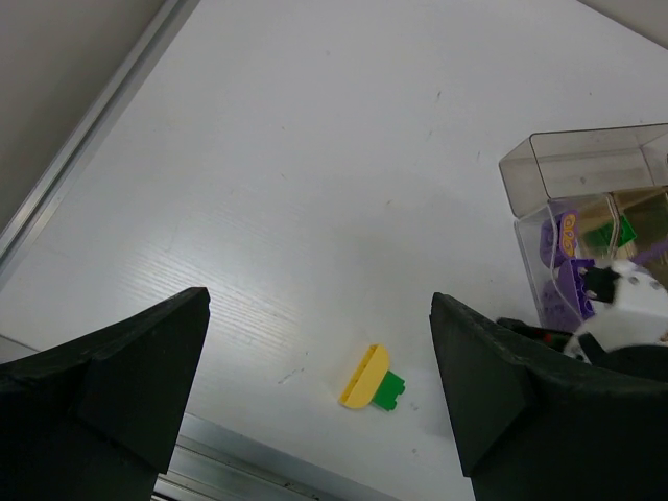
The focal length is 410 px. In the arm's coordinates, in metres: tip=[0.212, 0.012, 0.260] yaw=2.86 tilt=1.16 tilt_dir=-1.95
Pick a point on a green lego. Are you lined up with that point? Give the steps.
Green lego: pixel (392, 385)
Going straight down, the gripper lands at: (271, 341)
Offset right in the picture ≈ 0.109 m
Offset up in the picture ≈ -0.040 m
Picture right, in the arm's axes = (cos(yaw), sin(yaw)) = (cos(2.86), sin(2.86)) = (-0.961, 0.278)
Picture up, in the arm's axes = (-sin(yaw), cos(yaw)) = (-0.278, -0.961)
Move = offset right × picture right + offset up × picture up = 0.109 × (-0.961, 0.278) + (-0.040) × (-0.278, -0.961) = (-0.094, 0.069) m
Goal = tip + move = (0.212, 0.012) + (-0.094, 0.069) = (0.118, 0.081) m
Distance to move = √((-0.094)² + 0.069²) = 0.117 m
Lined up (within 0.02 m)? 0.117 ≥ 0.02, so no
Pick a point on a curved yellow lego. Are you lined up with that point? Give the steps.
Curved yellow lego: pixel (360, 390)
Going straight down, the gripper lands at: (271, 341)
Offset right in the picture ≈ 0.078 m
Offset up in the picture ≈ -0.044 m
Picture right, in the arm's axes = (cos(yaw), sin(yaw)) = (cos(2.86), sin(2.86)) = (-0.961, 0.278)
Picture up, in the arm's axes = (-sin(yaw), cos(yaw)) = (-0.278, -0.961)
Move = offset right × picture right + offset up × picture up = 0.078 × (-0.961, 0.278) + (-0.044) × (-0.278, -0.961) = (-0.063, 0.064) m
Goal = tip + move = (0.212, 0.012) + (-0.063, 0.064) = (0.149, 0.076) m
Distance to move = √((-0.063)² + 0.064²) = 0.090 m
Lined up (within 0.02 m)? 0.090 ≥ 0.02, so no
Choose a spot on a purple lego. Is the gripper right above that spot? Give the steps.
Purple lego: pixel (559, 317)
Going straight down, the gripper lands at: (271, 341)
Offset right in the picture ≈ 0.292 m
Offset up in the picture ≈ 0.026 m
Picture right, in the arm's axes = (cos(yaw), sin(yaw)) = (cos(2.86), sin(2.86)) = (-0.961, 0.278)
Picture up, in the arm's axes = (-sin(yaw), cos(yaw)) = (-0.278, -0.961)
Move = offset right × picture right + offset up × picture up = 0.292 × (-0.961, 0.278) + 0.026 × (-0.278, -0.961) = (-0.288, 0.056) m
Goal = tip + move = (0.212, 0.012) + (-0.288, 0.056) = (-0.076, 0.068) m
Distance to move = √((-0.288)² + 0.056²) = 0.293 m
Lined up (within 0.02 m)? 0.293 ≥ 0.02, so no
